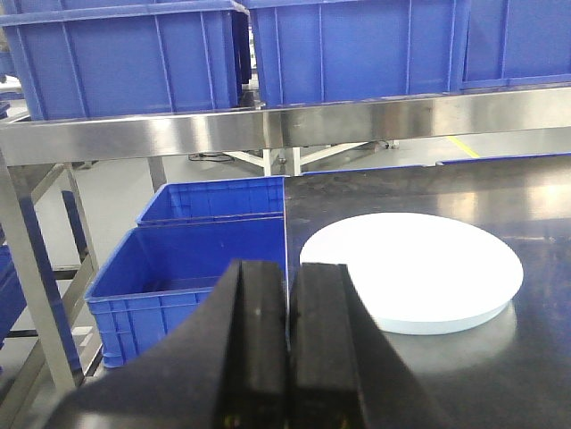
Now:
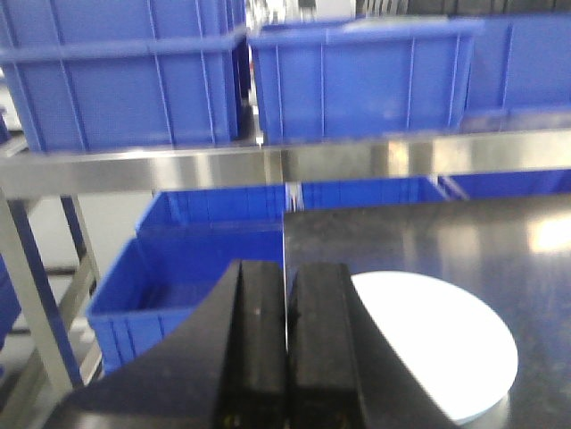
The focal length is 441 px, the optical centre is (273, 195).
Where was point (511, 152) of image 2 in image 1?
[511, 111]
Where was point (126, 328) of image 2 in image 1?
[126, 311]
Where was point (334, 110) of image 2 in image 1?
[333, 74]
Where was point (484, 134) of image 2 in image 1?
[483, 94]
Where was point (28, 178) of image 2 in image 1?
[28, 142]
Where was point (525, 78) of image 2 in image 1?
[523, 48]
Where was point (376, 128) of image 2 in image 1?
[375, 92]
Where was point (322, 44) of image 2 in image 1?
[320, 3]
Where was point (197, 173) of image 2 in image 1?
[196, 138]
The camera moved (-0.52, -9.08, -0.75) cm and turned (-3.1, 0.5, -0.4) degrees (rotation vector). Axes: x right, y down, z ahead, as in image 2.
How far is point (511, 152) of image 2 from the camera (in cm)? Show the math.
In image 1: (511, 111)
Lens distortion: small
Corrected for the turn = (511, 111) rotated by (3.1, -0.5, 0.4) degrees = (509, 88)
Parallax in y = 88 − 152 = -64 px
Pixels from centre = 88 − 195 = -107 px
Depth = (focal length × move down − pixels from centre × move ahead) / parallax = (441 × (-9.08) − (-107) × (-0.75)) / (-64) = (-4004.28 − 80.25) / (-64) = -4084.53 / (-64) = 63.8 cm
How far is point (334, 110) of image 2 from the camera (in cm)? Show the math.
In image 1: (333, 74)
Lens distortion: small
Corrected for the turn = (333, 74) rotated by (3.1, -0.5, 0.4) degrees = (331, 49)
Parallax in y = 49 − 110 = -61 px
Pixels from centre = 49 − 195 = -146 px
Depth = (focal length × move down − pixels from centre × move ahead) / parallax = (441 × (-9.08) − (-146) × (-0.75)) / (-61) = (-4004.28 − 109.5) / (-61) = -4113.78 / (-61) = 67.4 cm
